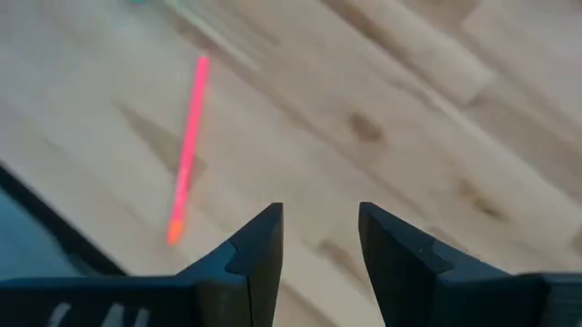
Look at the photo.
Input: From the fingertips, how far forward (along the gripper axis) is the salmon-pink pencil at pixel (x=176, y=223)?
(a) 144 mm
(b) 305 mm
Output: a
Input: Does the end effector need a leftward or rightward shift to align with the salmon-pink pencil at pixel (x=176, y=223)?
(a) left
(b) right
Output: a
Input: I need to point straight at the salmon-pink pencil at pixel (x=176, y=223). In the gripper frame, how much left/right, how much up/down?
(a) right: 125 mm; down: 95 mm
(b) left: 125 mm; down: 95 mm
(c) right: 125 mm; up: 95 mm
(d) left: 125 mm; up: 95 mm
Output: b
